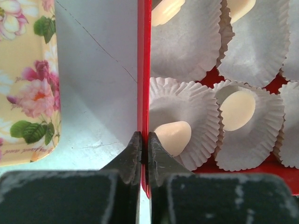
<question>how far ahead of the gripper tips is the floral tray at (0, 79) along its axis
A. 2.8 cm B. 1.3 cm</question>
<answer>A</answer>
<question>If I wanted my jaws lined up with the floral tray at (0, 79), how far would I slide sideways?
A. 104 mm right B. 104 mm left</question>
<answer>B</answer>
